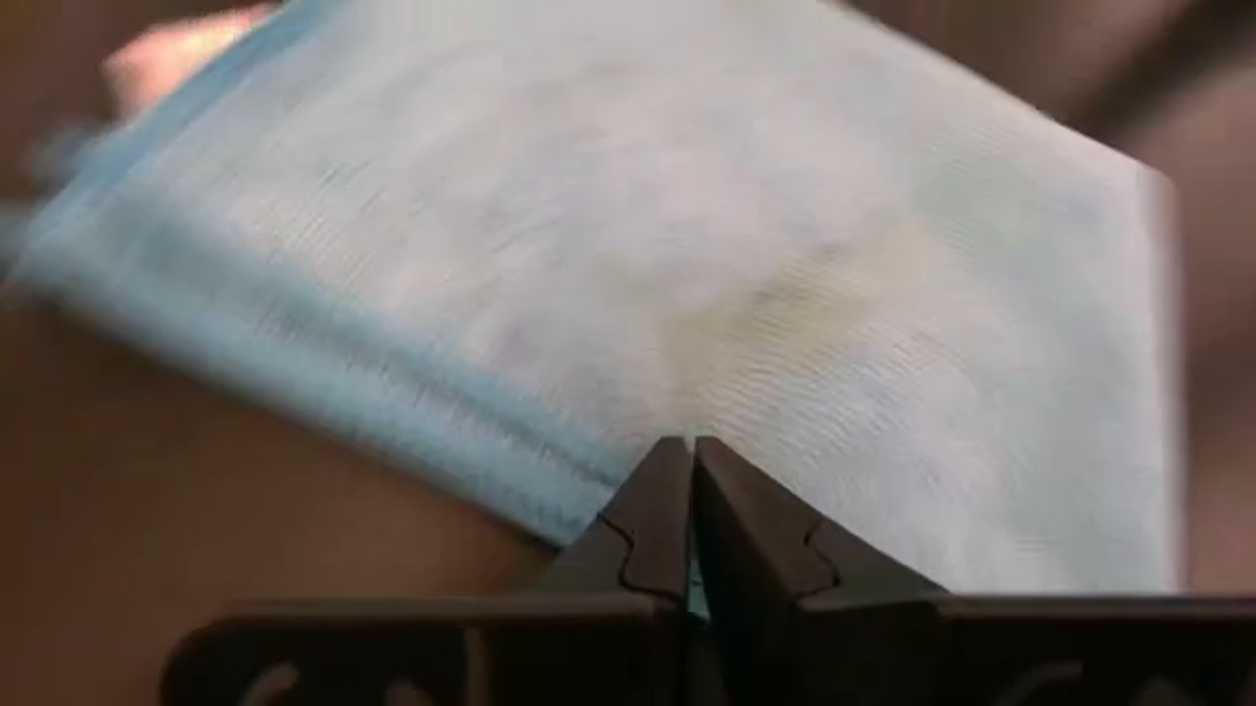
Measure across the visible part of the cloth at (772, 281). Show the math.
Actual size ≈ 23.9 cm
Opposite edges: (57, 196), (1165, 329)
Size in the image = √((1165 - 57)² + (329 - 196)²) = 1116 px
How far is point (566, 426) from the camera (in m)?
0.11
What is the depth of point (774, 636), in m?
0.07
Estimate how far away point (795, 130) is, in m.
0.15
